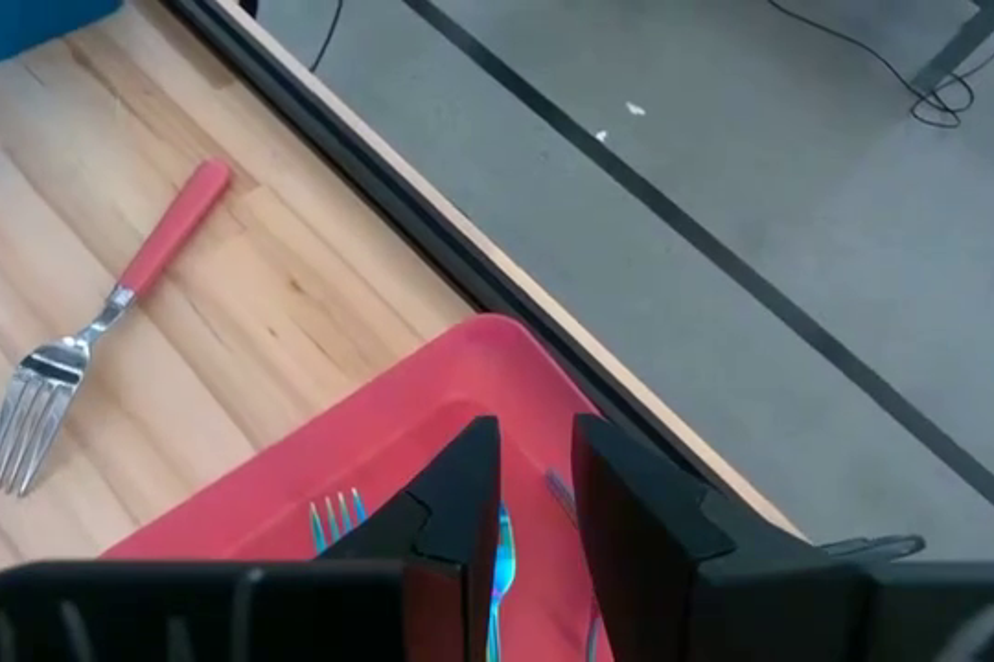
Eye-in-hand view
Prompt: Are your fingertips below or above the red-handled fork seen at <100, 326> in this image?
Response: Below

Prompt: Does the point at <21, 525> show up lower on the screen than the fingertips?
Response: Yes

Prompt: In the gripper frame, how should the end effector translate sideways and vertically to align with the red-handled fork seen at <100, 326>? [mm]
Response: Left: 189 mm, down: 37 mm

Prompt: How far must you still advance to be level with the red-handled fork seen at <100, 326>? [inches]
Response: 6.3 in

